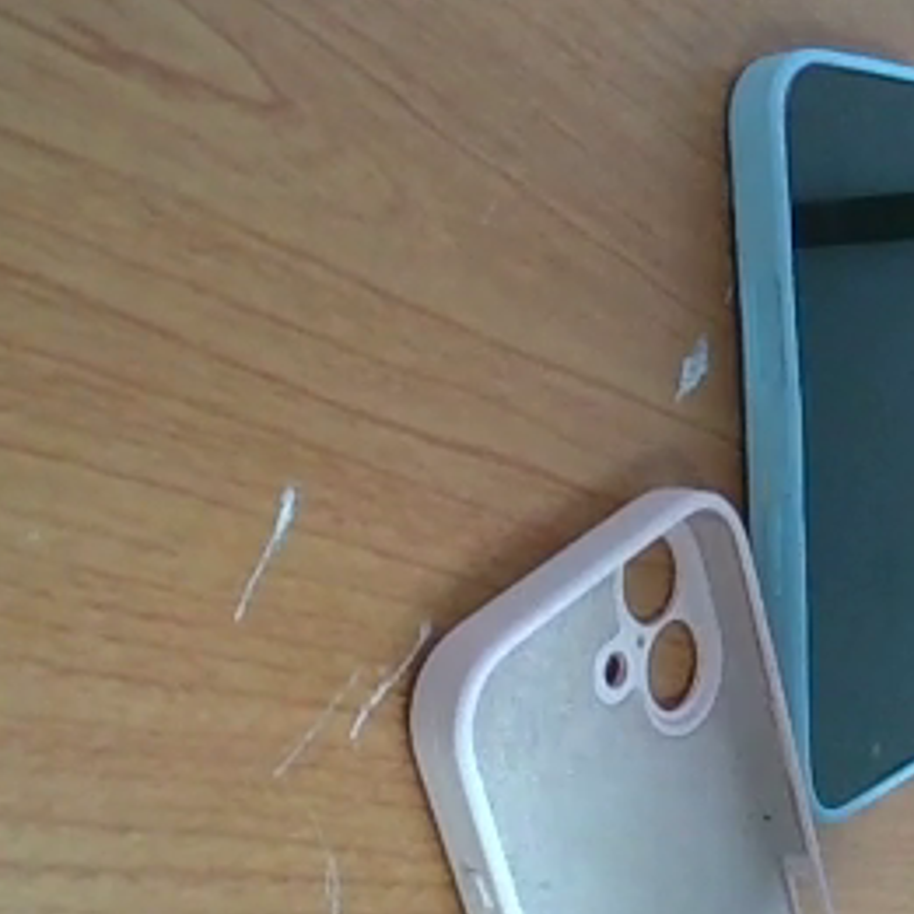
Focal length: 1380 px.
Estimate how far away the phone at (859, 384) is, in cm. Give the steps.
Physical size ≈ 15.1 cm
Edge pixels: (842, 55), (881, 793)
Apparent size = √((881 − 842)² + (793 − 55)²) = 739 px
Depth = focal length × physical size ÷ apparent size = 1380 × 15.1 ÷ 739 = 28.2 cm
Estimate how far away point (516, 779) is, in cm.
21.6
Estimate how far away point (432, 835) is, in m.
0.206
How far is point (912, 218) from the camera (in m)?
0.290
